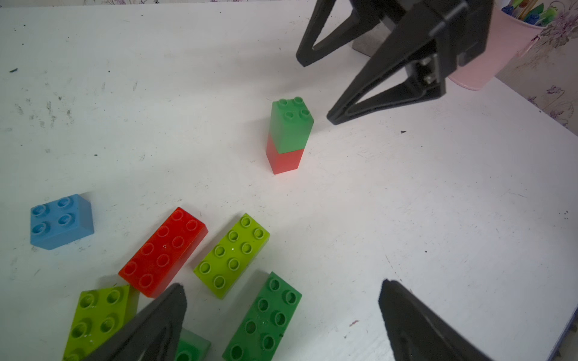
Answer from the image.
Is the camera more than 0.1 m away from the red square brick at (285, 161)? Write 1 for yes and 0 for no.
1
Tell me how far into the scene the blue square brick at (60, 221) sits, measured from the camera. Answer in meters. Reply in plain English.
In camera coordinates, the blue square brick at (60, 221) has a depth of 0.165 m.
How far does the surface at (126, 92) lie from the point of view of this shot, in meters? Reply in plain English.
The camera is separated from the surface at (126, 92) by 0.272 m.
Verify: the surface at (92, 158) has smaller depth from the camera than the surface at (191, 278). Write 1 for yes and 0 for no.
0
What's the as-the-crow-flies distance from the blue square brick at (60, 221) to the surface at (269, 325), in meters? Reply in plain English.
distance from the blue square brick at (60, 221) to the surface at (269, 325) is roughly 0.186 m
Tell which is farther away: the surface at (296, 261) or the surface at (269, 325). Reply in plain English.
Between the surface at (296, 261) and the surface at (269, 325), the more distant from the lens is the surface at (296, 261).
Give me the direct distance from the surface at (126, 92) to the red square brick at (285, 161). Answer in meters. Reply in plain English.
A straight line from the surface at (126, 92) to the red square brick at (285, 161) would be 0.235 m long.
